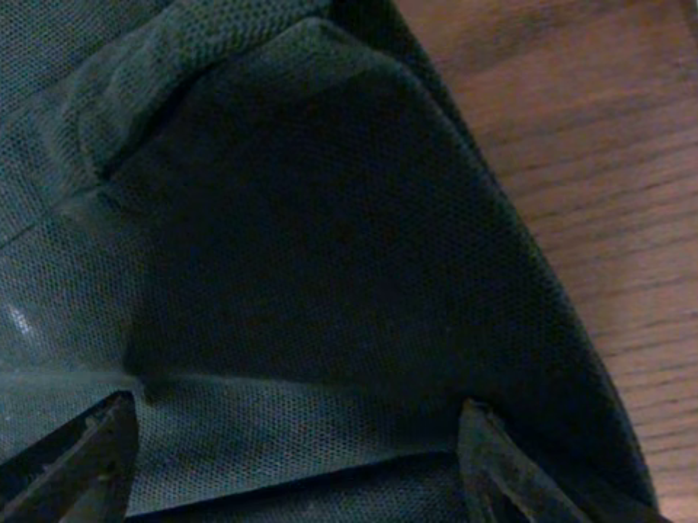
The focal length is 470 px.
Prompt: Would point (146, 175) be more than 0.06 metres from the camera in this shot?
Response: Yep.

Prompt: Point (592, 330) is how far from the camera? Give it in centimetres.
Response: Approximately 9 centimetres.

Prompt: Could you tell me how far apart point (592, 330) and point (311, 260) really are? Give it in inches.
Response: Roughly 2 inches in a straight line.

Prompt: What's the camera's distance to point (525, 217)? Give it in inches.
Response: Estimated at 3 inches.

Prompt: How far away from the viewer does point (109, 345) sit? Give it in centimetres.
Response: Somewhere near 10 centimetres.

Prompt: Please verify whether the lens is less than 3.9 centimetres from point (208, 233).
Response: Nope.

